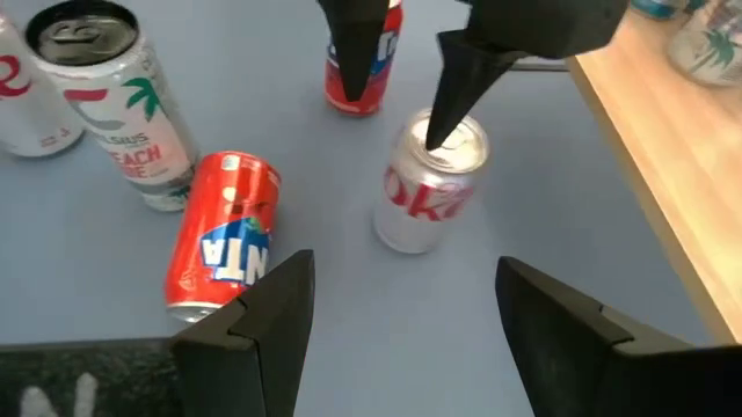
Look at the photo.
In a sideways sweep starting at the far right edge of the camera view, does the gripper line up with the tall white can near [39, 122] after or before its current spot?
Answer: after
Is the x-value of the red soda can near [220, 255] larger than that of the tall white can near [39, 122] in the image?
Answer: yes
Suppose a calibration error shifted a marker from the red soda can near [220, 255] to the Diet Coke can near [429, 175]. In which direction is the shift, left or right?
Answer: right
